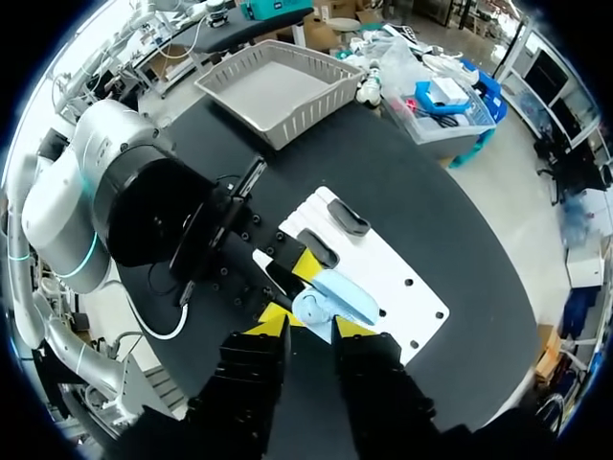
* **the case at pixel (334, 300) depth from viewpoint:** 121 millimetres
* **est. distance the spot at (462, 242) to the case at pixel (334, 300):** 299 millimetres
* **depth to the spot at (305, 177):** 329 millimetres
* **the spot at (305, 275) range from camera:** 134 millimetres
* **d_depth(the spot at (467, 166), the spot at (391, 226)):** 754 millimetres
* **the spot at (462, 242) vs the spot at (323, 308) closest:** the spot at (323, 308)
